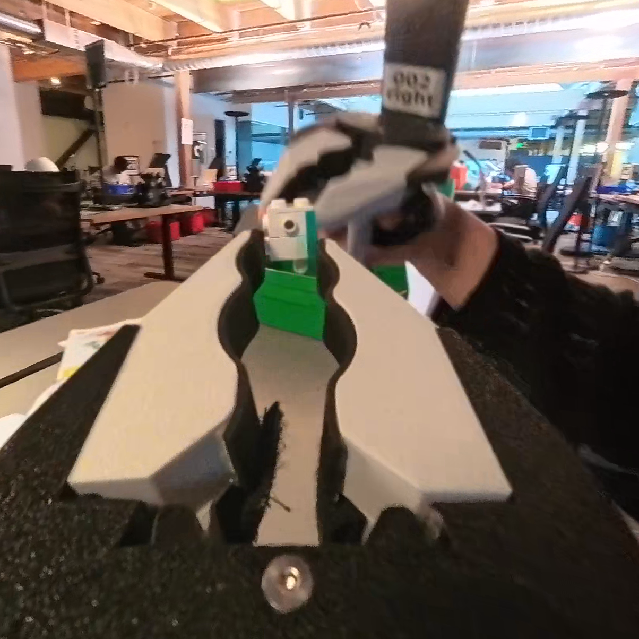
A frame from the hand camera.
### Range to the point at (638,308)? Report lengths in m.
0.343 m.

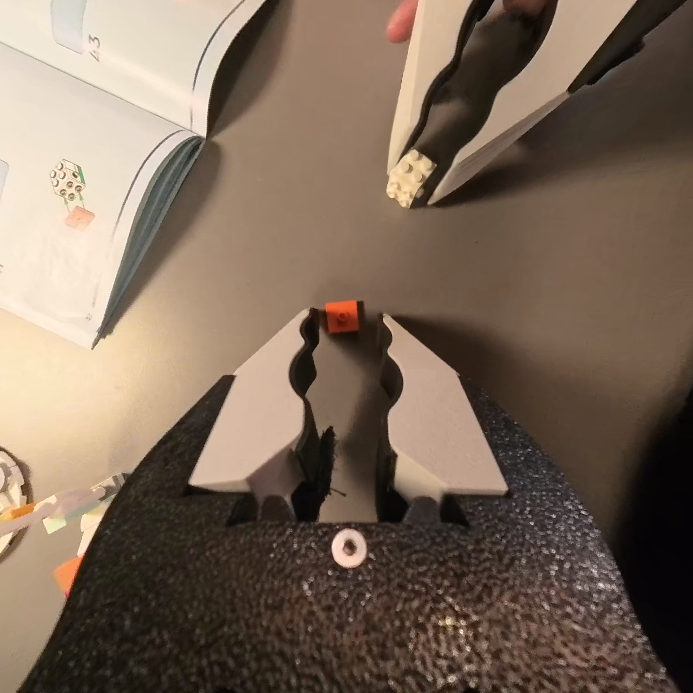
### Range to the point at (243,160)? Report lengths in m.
0.160 m.

